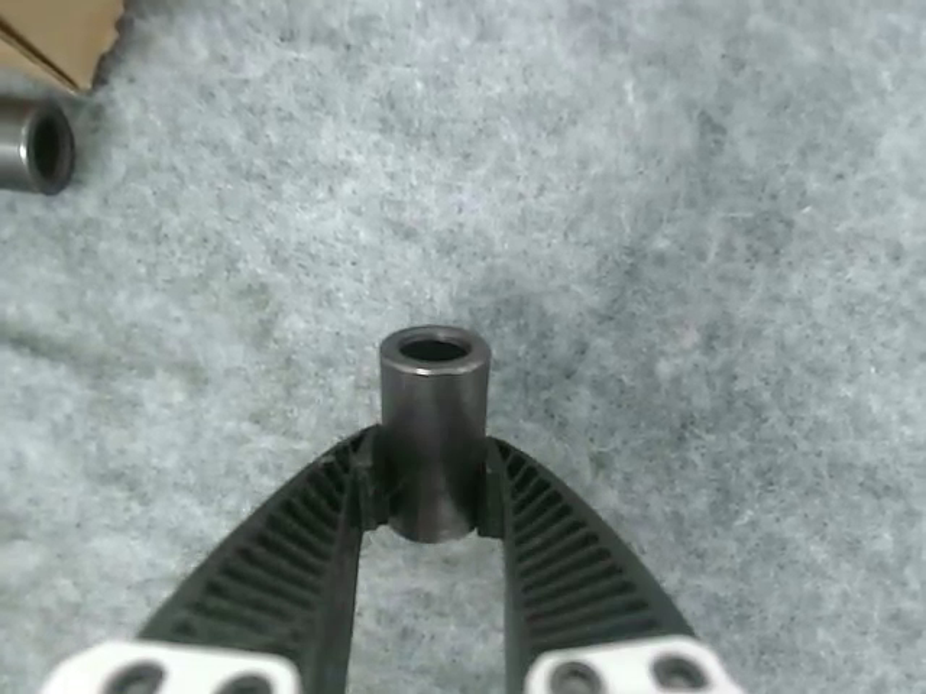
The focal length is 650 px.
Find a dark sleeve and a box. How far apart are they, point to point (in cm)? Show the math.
Dark sleeve: at (433, 398), depth ~ 11.1 cm
Box: at (58, 28), depth ~ 11.8 cm
Difference across the image ~ 9.6 cm
Depth difference = 11.8 - 11.1 = 0.7 cm
Distance = sqrt(difference across the image**2 + depth difference**2) = sqrt(9.6**2 + 0.7**2) = 9.6 cm
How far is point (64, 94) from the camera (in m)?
0.139
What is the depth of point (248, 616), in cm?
8.2
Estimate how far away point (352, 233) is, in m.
0.144
